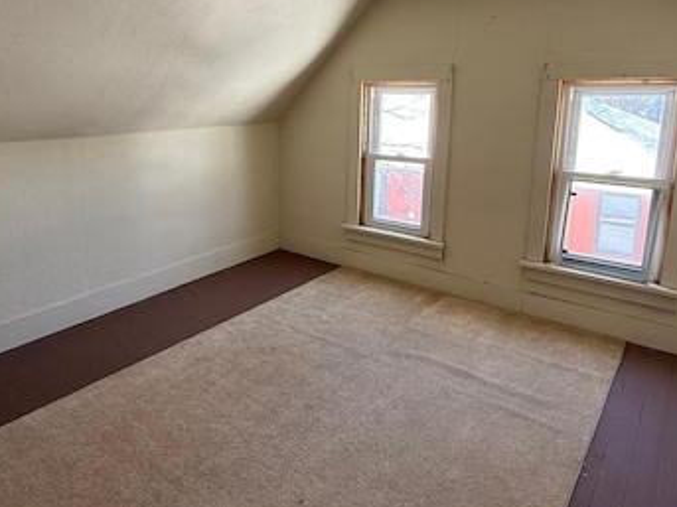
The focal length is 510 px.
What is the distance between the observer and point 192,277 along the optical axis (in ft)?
12.8

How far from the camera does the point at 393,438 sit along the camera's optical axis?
2314 millimetres

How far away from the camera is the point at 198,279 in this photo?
395 cm

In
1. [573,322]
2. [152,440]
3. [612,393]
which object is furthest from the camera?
[573,322]

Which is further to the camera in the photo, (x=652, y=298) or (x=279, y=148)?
(x=279, y=148)

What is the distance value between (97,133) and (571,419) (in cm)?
295

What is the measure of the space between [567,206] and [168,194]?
2634mm

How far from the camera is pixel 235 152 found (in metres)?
4.00

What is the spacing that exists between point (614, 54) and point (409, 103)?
1304mm

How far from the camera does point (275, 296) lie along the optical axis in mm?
3660

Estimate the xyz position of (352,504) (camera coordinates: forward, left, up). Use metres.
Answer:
(1.97, -0.03, -0.87)

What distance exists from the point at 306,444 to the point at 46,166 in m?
2.10

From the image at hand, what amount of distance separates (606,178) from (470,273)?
103 centimetres

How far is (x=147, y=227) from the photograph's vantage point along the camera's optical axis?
11.3ft

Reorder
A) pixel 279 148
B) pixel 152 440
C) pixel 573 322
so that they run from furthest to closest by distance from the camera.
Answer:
pixel 279 148 > pixel 573 322 > pixel 152 440

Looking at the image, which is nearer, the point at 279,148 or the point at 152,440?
the point at 152,440

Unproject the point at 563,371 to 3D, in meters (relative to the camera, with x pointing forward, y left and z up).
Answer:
(2.88, -1.14, -0.58)

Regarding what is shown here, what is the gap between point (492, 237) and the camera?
3.48 m

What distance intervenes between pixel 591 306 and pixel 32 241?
10.9 feet

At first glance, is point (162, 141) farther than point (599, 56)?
Yes

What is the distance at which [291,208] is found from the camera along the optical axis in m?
4.48

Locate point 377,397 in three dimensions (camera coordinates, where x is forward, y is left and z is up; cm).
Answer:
(258, -17, -66)

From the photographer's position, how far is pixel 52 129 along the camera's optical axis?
8.79ft
